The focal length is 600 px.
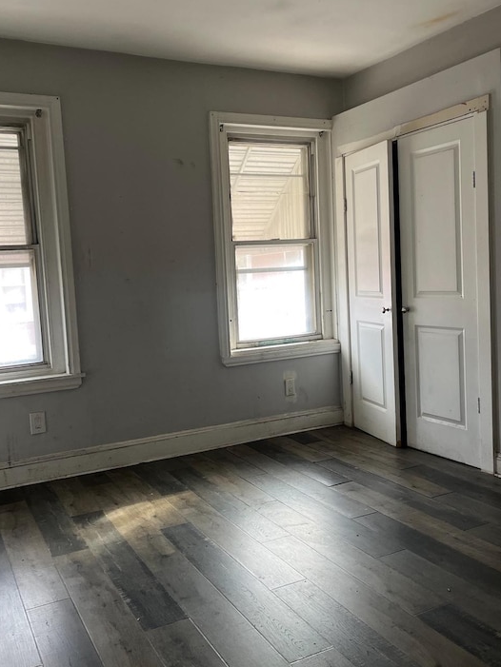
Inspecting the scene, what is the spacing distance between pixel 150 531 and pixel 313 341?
84.3 inches

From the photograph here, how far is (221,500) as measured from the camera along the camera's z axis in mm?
3326

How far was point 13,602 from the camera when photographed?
7.78 ft

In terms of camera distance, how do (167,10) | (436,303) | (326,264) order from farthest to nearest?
(326,264)
(436,303)
(167,10)

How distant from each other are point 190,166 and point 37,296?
1.32m

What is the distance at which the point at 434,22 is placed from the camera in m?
3.49

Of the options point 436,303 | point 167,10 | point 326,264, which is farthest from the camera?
point 326,264

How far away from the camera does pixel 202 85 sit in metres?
4.02

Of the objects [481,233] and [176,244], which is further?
[176,244]

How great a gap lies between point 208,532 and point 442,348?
1818 millimetres

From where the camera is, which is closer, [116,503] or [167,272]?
[116,503]

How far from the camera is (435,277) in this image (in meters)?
3.72

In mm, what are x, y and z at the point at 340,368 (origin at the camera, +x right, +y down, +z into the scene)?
(698, 271, 4703)

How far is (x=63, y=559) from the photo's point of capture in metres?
2.71

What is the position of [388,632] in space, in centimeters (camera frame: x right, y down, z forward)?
(46, 101, 209)

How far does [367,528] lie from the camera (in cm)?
289

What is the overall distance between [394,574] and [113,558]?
1.21 metres

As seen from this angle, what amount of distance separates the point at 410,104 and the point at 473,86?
1.58ft

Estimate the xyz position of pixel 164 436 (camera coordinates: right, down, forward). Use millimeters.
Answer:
(-580, 689, 4048)

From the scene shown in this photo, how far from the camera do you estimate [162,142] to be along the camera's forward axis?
3.90 m

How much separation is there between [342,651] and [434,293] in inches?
91.6

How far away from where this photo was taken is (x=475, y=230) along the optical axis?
342 cm

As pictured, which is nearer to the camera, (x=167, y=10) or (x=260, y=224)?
(x=167, y=10)
